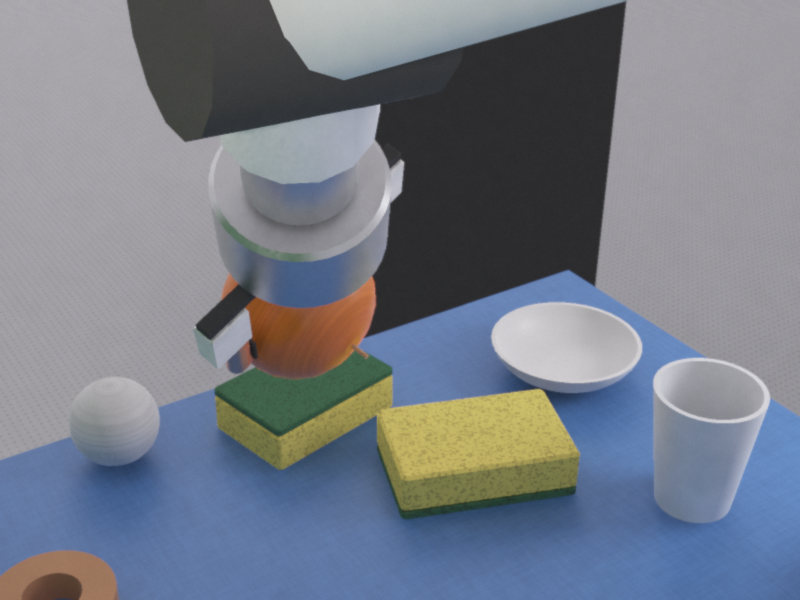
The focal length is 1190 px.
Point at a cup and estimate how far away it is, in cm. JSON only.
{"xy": [700, 445], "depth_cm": 68.7}
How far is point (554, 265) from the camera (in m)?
2.46
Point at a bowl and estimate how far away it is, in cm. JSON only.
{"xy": [566, 346], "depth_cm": 88.8}
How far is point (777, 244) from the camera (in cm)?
308.8
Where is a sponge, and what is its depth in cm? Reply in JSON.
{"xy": [475, 453], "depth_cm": 72.9}
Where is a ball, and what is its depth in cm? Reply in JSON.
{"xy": [114, 421], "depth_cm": 73.3}
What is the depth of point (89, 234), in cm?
309.1
